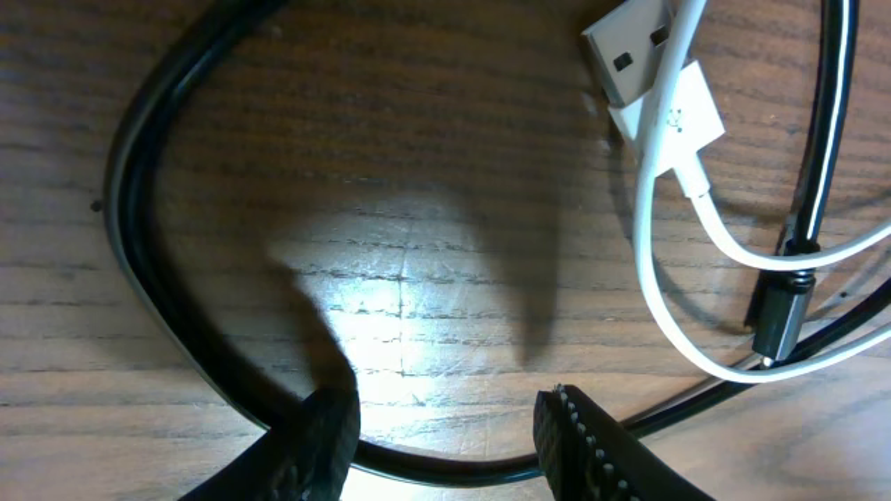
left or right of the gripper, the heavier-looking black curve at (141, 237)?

left

